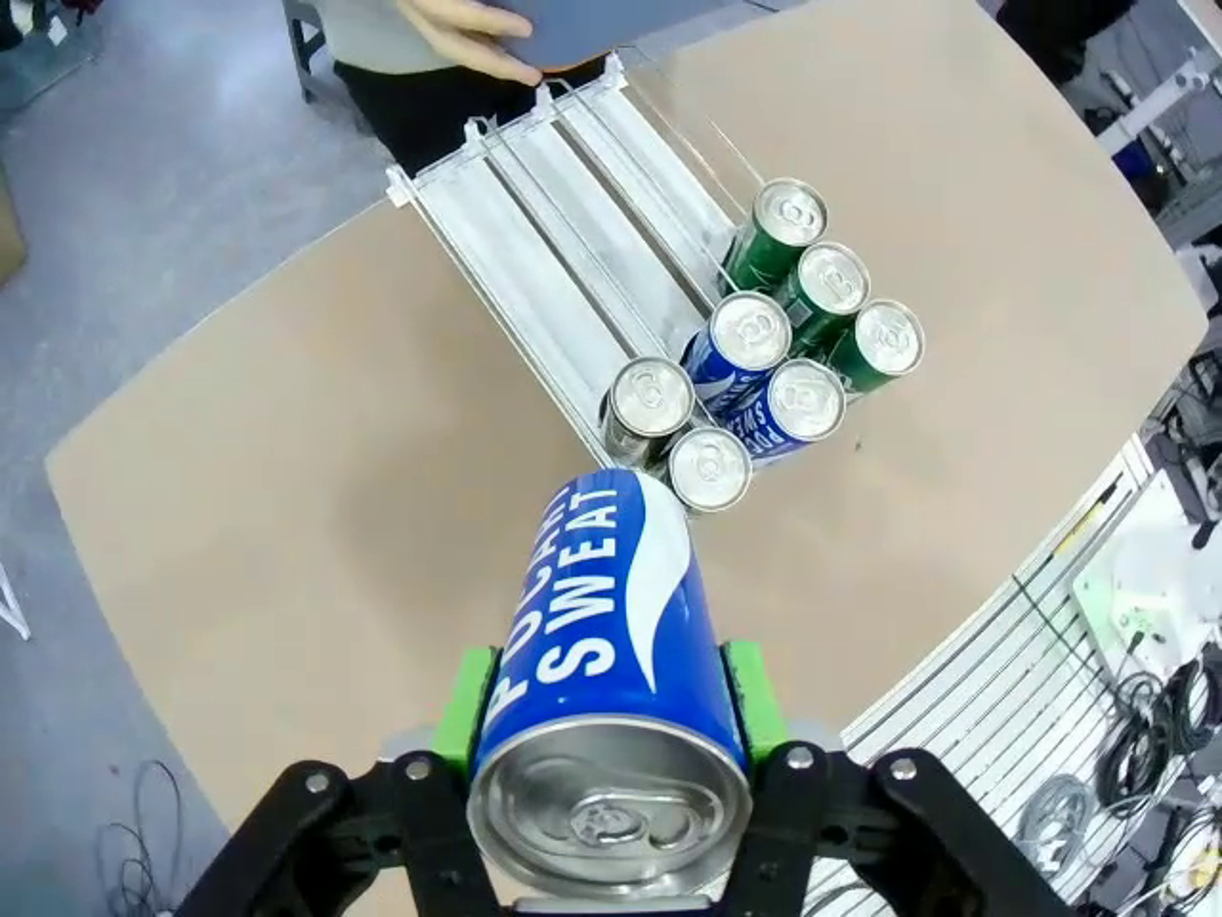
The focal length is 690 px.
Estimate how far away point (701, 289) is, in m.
0.557
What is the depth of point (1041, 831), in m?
0.649
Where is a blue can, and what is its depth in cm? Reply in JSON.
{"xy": [745, 339], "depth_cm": 41.1}
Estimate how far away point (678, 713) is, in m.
0.102
